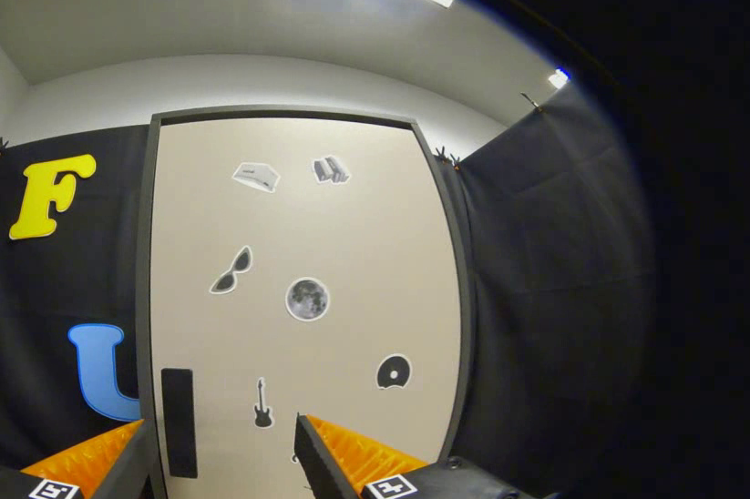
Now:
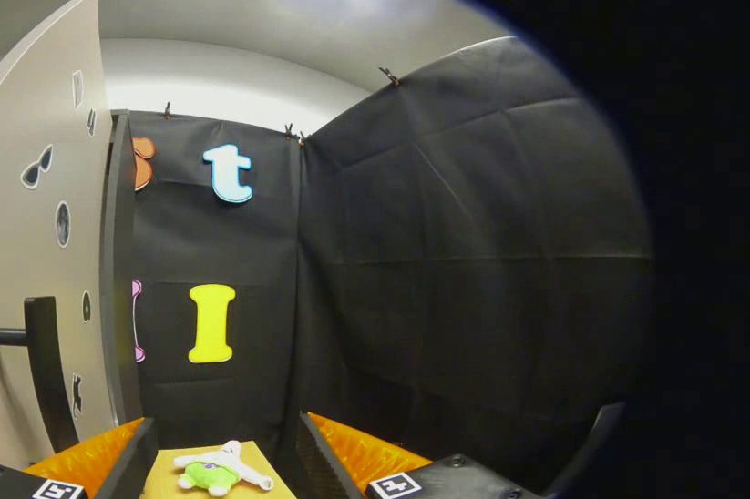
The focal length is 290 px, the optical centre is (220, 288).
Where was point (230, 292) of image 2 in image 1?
hidden
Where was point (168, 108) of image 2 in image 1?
hidden
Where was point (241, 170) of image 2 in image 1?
hidden
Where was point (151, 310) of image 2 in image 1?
hidden
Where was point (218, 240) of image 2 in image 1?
hidden
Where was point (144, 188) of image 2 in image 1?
hidden
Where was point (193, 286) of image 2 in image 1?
hidden
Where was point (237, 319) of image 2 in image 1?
hidden
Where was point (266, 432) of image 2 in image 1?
hidden
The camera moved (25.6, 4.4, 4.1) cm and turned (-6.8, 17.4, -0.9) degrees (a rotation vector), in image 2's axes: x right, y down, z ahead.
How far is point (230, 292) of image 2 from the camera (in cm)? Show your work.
Match in image 1: hidden, so can't triangulate
Estimated depth: about 104.1 cm
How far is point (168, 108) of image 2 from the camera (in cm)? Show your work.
Match in image 1: hidden, so can't triangulate
Estimated depth: about 91.7 cm
